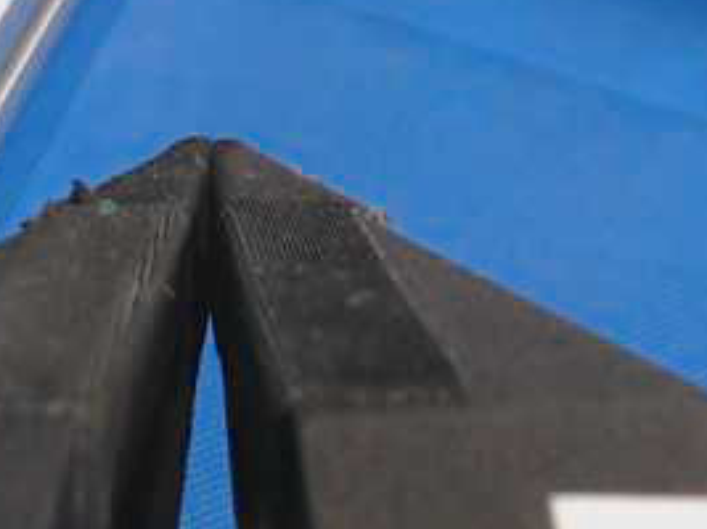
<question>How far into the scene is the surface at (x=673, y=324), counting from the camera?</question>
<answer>~26.7 cm</answer>
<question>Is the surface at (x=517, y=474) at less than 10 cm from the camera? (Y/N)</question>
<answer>Y</answer>
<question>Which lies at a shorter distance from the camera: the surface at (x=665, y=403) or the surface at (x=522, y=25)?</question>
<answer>The surface at (x=665, y=403)</answer>
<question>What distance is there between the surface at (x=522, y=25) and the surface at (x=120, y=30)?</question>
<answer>~7.1 cm</answer>
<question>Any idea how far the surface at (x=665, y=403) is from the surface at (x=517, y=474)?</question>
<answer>~0.9 cm</answer>
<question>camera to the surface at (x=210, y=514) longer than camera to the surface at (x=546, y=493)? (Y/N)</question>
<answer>Y</answer>
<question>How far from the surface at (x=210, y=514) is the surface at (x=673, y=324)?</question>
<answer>~8.0 cm</answer>
